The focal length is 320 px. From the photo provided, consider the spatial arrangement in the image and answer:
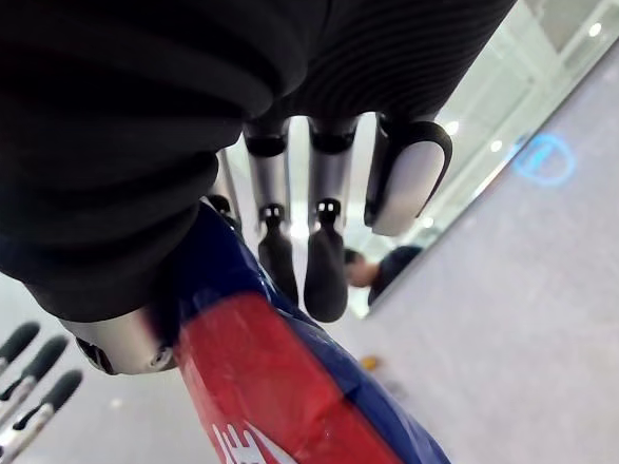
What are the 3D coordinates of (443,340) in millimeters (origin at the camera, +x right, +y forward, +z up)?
(190, 455, -153)

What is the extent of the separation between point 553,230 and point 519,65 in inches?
7.55

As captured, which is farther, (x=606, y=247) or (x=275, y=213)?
(x=606, y=247)

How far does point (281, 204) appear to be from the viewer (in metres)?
0.142

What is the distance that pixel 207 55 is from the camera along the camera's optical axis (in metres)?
0.047

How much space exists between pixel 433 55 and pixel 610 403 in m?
0.436

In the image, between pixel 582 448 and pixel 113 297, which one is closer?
pixel 113 297

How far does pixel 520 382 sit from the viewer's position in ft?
1.266

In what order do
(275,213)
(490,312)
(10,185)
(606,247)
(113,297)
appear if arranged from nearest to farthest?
(10,185) < (113,297) < (275,213) < (606,247) < (490,312)

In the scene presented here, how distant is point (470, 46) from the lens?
69 millimetres

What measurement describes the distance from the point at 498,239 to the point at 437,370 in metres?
0.207

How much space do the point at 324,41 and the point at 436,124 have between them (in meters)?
0.044

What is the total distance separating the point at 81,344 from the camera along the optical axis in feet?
0.250

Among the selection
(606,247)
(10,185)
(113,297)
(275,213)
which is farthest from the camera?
(606,247)

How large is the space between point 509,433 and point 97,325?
0.495 meters

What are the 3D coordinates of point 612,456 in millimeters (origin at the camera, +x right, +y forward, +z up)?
(311, 320, -230)

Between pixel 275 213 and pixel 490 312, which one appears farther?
pixel 490 312

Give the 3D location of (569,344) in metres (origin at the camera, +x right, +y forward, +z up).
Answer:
(0.283, 0.351, -0.122)

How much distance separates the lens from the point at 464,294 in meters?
0.431

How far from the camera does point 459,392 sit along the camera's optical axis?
1.441 ft

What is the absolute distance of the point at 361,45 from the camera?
66 mm

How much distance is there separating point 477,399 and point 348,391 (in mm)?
460

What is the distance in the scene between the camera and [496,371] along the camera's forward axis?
0.405 metres
